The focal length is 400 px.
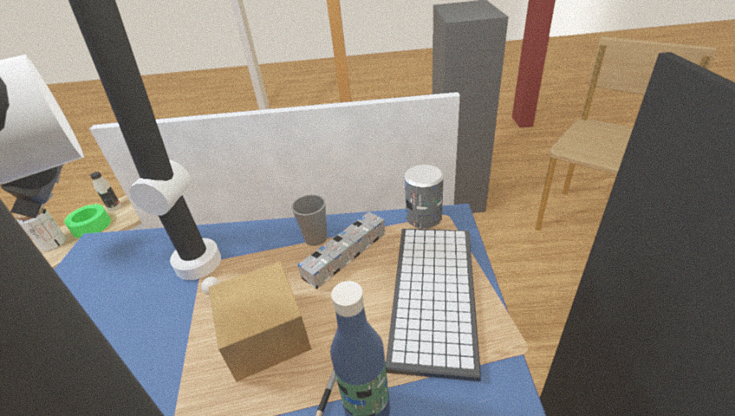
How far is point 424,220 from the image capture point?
2.569ft

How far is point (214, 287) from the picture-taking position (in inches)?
24.08

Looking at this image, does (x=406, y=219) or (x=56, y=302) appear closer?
(x=56, y=302)

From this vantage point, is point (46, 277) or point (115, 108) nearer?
point (46, 277)

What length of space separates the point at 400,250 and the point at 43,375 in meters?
0.58

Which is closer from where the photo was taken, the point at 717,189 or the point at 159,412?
the point at 159,412

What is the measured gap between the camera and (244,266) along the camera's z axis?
0.76 metres

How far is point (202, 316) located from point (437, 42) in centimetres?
163.8

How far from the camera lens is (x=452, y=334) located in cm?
58.5

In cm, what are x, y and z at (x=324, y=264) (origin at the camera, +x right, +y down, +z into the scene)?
(-7.4, 9.8, 69.1)

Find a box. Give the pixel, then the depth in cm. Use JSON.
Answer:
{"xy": [341, 250], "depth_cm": 71.6}

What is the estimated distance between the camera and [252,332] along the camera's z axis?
21.24 inches

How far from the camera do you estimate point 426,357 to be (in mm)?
559

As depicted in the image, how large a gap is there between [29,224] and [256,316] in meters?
1.02

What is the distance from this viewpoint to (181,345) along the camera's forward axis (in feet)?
2.08

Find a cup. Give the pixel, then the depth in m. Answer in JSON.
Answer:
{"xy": [311, 222], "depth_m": 0.743}

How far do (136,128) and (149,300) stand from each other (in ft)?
1.05

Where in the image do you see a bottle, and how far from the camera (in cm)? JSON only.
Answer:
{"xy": [358, 356], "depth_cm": 41.3}

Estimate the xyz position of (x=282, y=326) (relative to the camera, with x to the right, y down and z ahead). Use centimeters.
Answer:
(-11.7, 16.3, 55.0)

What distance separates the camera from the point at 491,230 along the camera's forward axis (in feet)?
6.86
